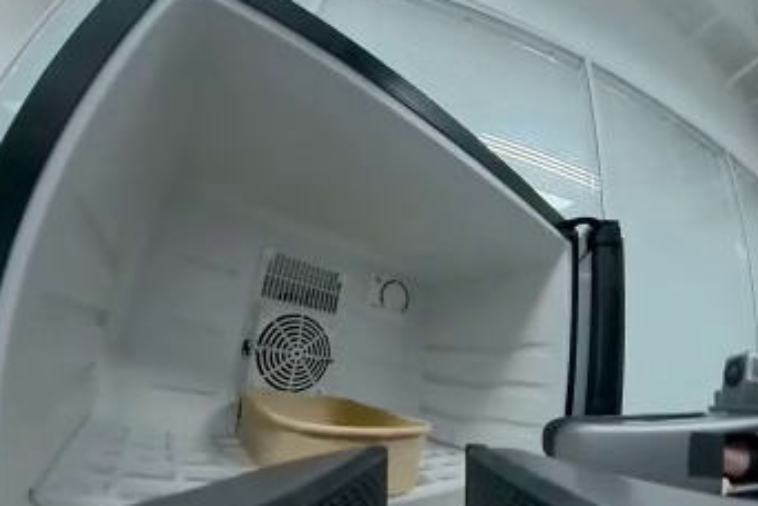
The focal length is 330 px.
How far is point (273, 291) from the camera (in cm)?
32.9
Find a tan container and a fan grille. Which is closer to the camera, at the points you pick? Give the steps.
Tan container: at (282, 427), depth ≈ 18.2 cm
Fan grille: at (293, 347), depth ≈ 32.4 cm
Compare the depths: 18.2 < 32.4
Answer: tan container
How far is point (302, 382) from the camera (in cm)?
33.0
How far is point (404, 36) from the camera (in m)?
0.98
